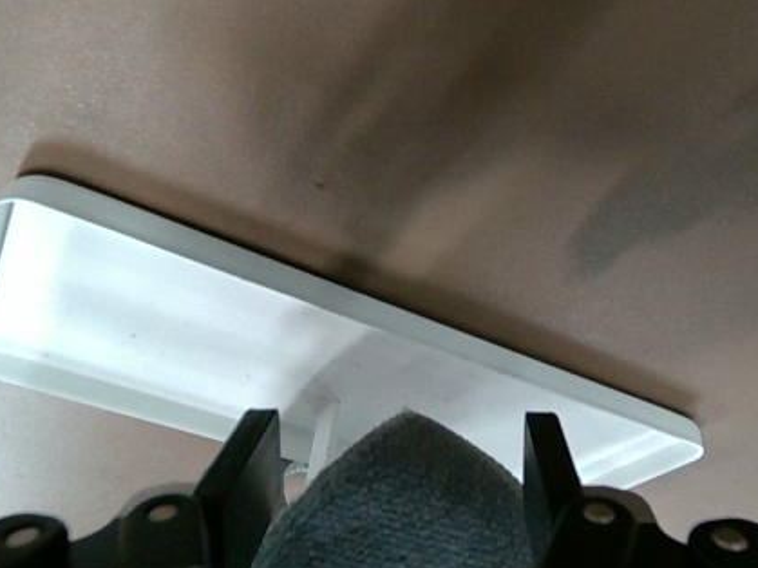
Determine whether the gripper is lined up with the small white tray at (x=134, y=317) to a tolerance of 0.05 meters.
no

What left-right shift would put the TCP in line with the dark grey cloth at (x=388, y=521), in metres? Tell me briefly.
From here, 0.003 meters left.

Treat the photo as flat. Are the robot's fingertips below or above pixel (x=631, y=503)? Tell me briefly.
In the photo, the robot's fingertips are above pixel (x=631, y=503).

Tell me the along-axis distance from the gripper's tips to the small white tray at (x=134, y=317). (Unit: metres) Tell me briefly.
0.050 meters in the pointing direction.

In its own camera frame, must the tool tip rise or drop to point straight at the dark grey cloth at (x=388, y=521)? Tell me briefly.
Should be down.

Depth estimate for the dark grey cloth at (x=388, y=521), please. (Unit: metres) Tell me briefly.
I'd say 0.158 meters.

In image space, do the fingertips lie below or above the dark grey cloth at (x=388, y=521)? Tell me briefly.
The fingertips appear above the dark grey cloth at (x=388, y=521) in the picture.

